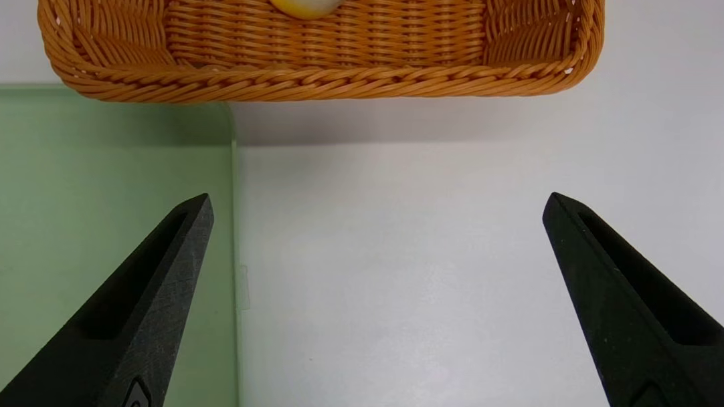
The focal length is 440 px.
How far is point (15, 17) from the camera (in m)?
0.305
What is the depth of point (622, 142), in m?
0.325
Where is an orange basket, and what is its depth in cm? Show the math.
Pixel: (308, 83)
Edges: (43, 43), (603, 43)
Span in the image = 603 - 43 = 560 px
Real span: about 29.0 cm
Distance = focal length * real span / span in the image = 440 * 29.0 / 560 = 22.8 cm
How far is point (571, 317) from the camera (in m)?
0.317
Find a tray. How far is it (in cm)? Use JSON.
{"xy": [42, 216], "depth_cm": 30.0}
